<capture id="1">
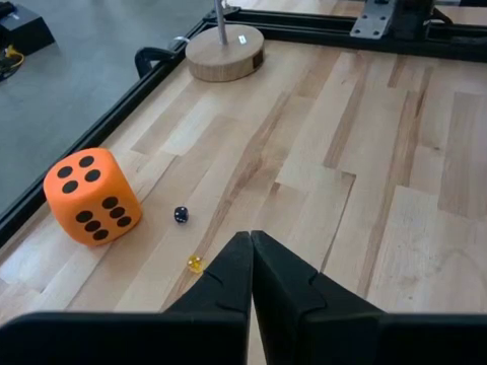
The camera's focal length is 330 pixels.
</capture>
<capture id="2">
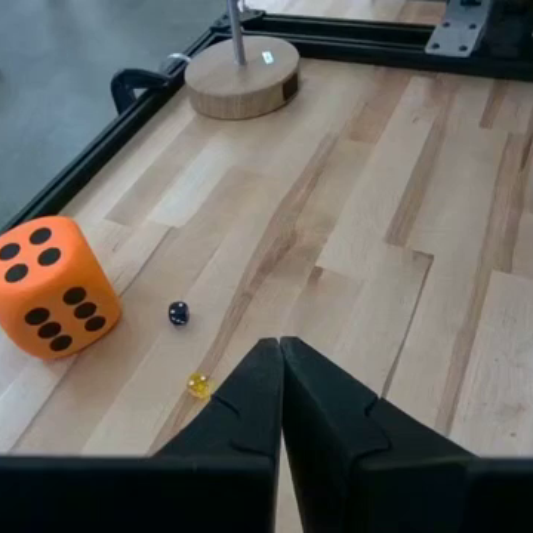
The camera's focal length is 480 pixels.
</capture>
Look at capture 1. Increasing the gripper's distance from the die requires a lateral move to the right.
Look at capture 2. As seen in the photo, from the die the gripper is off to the right.
